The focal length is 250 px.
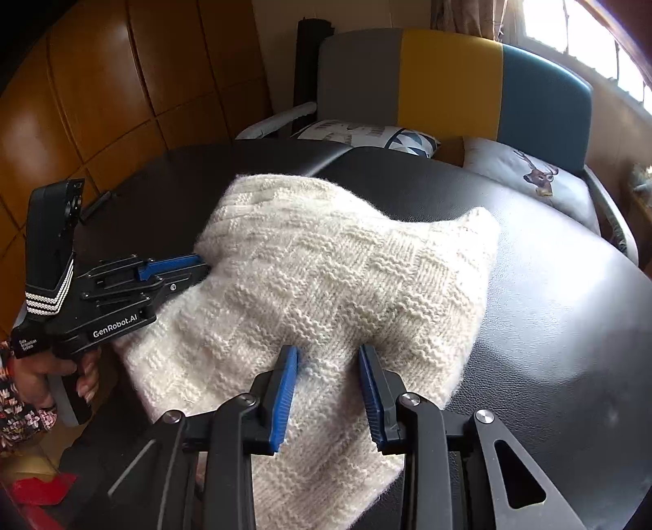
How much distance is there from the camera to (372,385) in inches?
3.46

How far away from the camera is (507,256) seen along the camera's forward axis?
230 millimetres

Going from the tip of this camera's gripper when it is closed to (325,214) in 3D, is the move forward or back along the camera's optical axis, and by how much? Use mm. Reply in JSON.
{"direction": "forward", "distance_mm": 37}

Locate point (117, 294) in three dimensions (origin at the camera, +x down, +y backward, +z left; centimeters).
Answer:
(0.7, -13.2, 14.7)

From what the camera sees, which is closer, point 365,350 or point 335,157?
point 365,350

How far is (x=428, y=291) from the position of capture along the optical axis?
0.123m

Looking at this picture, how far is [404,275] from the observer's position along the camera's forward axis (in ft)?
0.422

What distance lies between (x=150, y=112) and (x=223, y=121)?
1.447ft

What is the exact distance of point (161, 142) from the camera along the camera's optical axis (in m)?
0.812

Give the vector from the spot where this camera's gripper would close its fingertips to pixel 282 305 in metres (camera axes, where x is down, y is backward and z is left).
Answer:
(-0.025, -0.006, 0.025)

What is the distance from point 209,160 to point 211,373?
60.8 cm

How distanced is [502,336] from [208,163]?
66.5cm

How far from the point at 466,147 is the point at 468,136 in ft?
0.269

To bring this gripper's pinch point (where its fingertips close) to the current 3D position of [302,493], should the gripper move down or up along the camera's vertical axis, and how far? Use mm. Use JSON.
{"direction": "down", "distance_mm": 67}

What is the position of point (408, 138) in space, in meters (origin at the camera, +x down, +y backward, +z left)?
(-0.456, -0.660, -0.262)

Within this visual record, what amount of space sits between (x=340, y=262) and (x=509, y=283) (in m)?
0.195

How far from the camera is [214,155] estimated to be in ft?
1.832

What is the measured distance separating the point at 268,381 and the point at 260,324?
5.0 centimetres

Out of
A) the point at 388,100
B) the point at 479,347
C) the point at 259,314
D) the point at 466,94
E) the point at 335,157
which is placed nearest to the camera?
the point at 259,314

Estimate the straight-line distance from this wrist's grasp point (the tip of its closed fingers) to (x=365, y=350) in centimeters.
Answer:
2.6

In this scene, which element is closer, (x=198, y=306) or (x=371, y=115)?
(x=198, y=306)

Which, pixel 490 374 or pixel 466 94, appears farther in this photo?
pixel 466 94

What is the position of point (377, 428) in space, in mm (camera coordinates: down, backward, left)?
(46, -70, -17)

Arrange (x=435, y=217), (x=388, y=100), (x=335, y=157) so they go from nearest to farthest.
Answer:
(x=435, y=217) → (x=335, y=157) → (x=388, y=100)

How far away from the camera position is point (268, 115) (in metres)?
1.284

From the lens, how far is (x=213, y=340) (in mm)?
141

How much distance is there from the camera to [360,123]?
0.771 m
